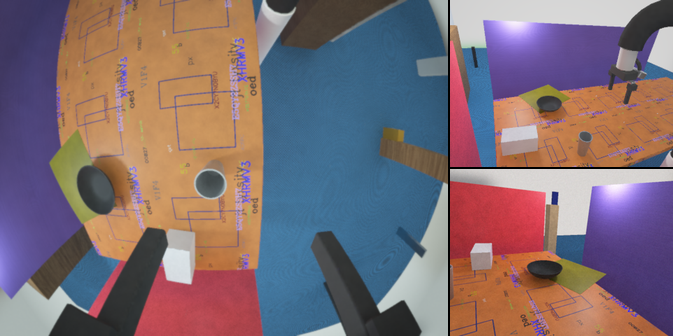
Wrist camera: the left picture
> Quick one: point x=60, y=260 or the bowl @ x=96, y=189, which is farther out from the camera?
Point x=60, y=260
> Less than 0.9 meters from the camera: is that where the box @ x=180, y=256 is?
Yep
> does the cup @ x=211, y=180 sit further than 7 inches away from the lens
Yep
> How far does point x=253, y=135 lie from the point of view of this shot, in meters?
0.428 meters
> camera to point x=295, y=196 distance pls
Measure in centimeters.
143.3 centimeters
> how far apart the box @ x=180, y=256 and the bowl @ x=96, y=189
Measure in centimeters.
36.2 centimeters
